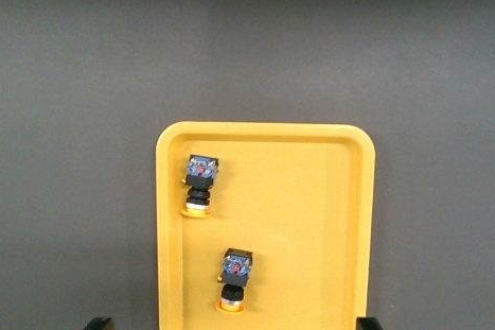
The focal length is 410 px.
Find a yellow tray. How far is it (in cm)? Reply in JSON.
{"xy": [292, 193], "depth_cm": 52.9}
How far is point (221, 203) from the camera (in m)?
0.536
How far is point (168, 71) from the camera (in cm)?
52.0
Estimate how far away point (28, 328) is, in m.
0.582
